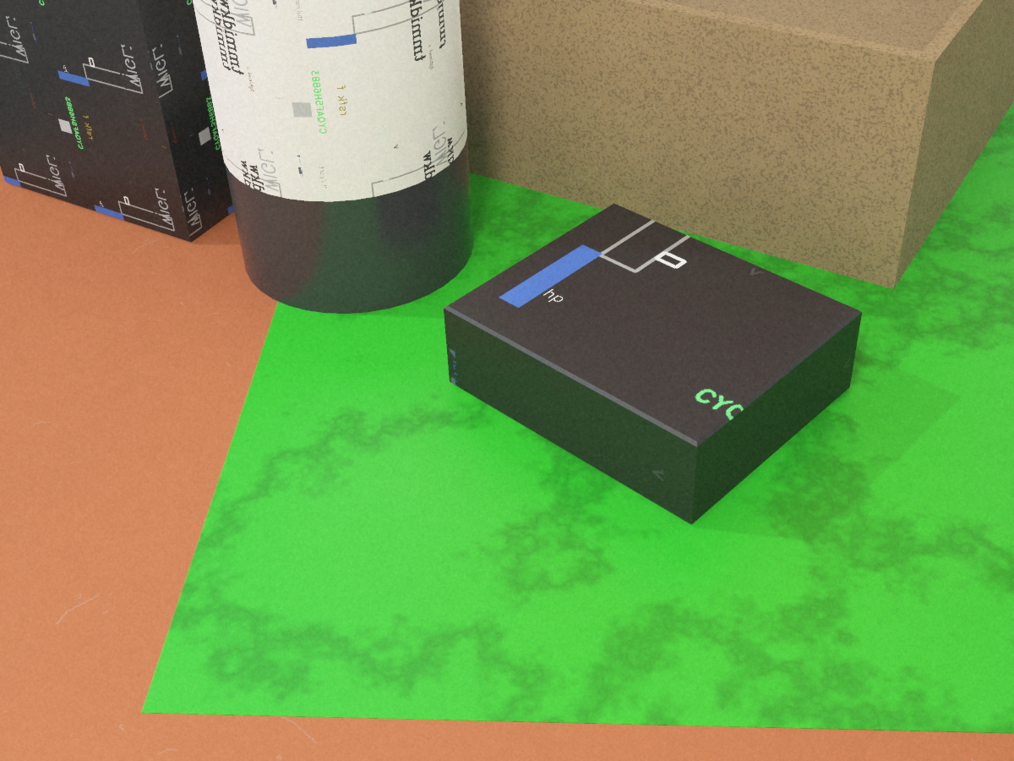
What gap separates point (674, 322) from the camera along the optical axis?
0.344 meters

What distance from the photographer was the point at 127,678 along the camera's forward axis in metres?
0.293

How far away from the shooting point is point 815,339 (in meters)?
0.336

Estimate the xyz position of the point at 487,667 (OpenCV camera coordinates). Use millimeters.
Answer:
(-4, 64, 291)

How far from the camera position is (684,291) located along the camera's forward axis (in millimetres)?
355

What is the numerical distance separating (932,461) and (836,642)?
70 millimetres

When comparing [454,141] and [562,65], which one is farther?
[562,65]

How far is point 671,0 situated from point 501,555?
33.8 cm

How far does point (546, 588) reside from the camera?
0.309 meters

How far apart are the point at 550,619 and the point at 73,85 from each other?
0.800ft

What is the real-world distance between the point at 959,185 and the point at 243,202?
0.241 m

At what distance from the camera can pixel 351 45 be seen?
0.347m

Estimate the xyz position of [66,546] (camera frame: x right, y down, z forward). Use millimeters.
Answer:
(-111, 42, 326)

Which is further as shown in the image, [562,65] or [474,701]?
[562,65]

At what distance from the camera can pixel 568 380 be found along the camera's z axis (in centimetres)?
33.0

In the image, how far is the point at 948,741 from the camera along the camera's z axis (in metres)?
0.272

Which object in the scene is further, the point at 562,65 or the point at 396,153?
the point at 562,65
